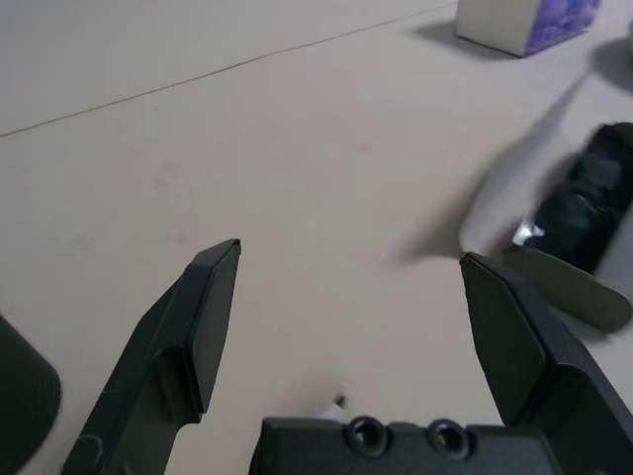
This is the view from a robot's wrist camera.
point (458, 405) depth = 160 millimeters.
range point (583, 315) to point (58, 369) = 248 millimeters.
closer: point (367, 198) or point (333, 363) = Point (333, 363).
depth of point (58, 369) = 178 millimeters.
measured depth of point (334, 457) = 55 millimeters.
